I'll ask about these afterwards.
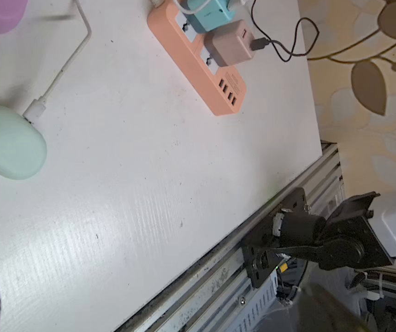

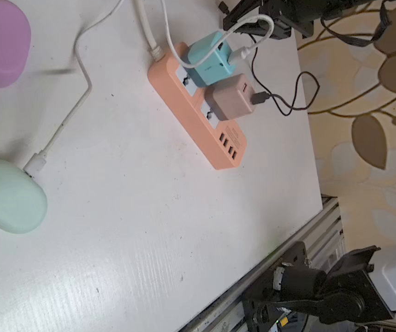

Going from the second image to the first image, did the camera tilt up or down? down
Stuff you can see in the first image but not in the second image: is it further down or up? down
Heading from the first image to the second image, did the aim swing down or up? up
